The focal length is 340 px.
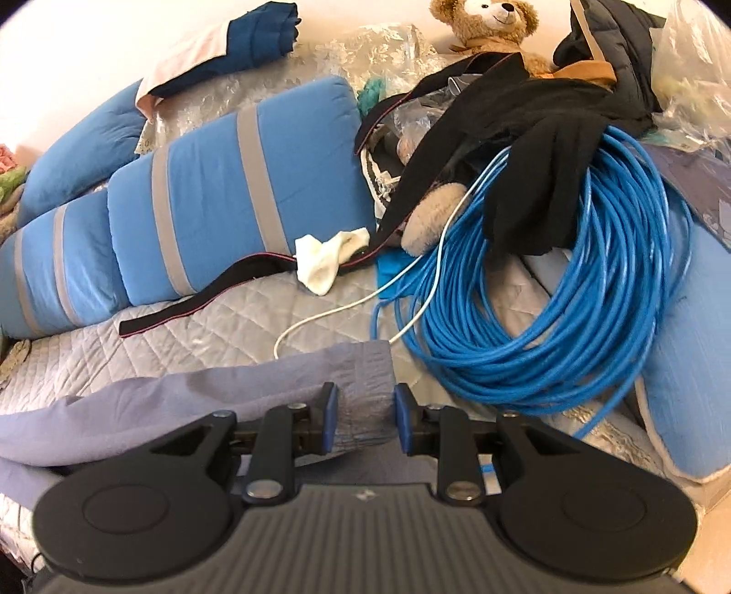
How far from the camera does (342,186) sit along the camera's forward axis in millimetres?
531

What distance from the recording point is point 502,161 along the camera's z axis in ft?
1.06

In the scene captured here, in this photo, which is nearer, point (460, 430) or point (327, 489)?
point (327, 489)

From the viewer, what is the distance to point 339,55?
0.55 m

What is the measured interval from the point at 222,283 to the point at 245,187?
0.17 metres

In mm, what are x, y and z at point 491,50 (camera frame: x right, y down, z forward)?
(261, -530, 501)

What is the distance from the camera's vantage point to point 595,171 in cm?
20.7

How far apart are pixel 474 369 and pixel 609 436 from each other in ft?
0.41

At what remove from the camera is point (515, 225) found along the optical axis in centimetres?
26.8

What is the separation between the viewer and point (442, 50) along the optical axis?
587 mm

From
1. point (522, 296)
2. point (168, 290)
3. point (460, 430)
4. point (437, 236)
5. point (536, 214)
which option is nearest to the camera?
point (460, 430)

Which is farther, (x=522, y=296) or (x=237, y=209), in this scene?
(x=237, y=209)

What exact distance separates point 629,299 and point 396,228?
0.33 metres

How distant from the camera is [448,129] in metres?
0.39

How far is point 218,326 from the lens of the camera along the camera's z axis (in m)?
0.48

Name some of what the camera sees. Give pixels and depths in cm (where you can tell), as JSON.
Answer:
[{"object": "white sock", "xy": [327, 260], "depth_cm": 47.2}, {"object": "teddy bear", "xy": [491, 20]}, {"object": "lavender garment", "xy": [360, 379]}]

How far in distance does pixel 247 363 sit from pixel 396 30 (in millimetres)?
683

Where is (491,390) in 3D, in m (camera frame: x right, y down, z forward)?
(0.099, 0.061, 0.244)
